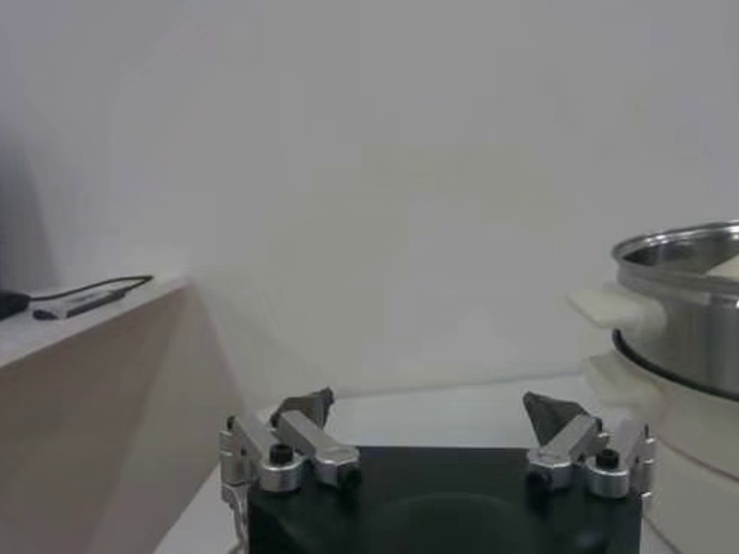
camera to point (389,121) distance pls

Around 65.5 cm.

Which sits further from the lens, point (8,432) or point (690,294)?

Point (8,432) lies farther out.

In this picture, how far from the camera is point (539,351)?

It's roughly 68.4 cm from the lens.

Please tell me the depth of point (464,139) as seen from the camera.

About 64.8 cm.

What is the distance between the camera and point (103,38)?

Around 67.9 cm.

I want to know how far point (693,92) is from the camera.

The camera is 60.4 cm from point (693,92).

